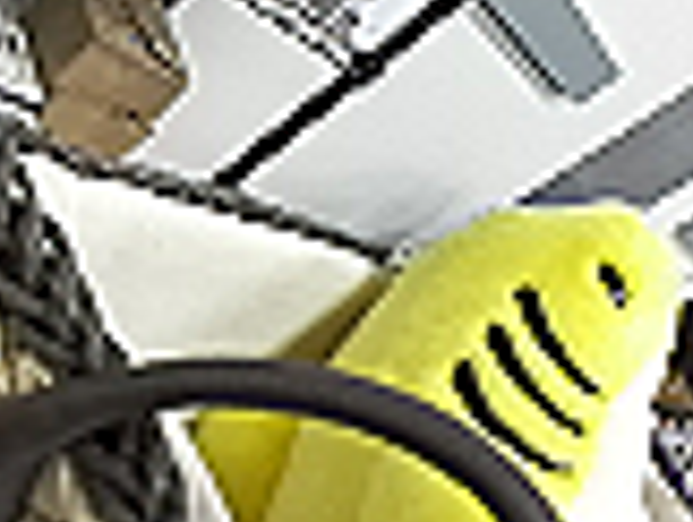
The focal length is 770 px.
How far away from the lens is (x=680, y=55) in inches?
65.47

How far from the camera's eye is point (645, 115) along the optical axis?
1.827 m

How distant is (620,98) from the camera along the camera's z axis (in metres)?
1.735

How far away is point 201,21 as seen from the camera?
47.68 inches

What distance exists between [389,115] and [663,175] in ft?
3.239

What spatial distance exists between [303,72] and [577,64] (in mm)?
560

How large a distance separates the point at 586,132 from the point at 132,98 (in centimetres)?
120.6

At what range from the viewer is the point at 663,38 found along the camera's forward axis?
1588 mm

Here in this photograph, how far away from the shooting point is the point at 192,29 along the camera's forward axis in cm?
122.0

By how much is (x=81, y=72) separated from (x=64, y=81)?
0.84 inches

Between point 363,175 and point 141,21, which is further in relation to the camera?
point 363,175

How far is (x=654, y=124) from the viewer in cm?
187.0

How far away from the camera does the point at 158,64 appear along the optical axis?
36.20 inches

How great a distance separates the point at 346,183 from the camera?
5.634ft

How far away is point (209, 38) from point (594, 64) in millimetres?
777

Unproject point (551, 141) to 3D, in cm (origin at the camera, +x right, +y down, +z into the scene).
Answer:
(49.1, -28.5, 181.0)

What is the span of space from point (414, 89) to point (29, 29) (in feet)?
2.510

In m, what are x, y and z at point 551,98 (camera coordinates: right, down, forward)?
(0.447, -0.353, 1.651)

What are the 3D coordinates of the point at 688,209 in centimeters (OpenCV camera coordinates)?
(110.0, -16.5, 239.9)
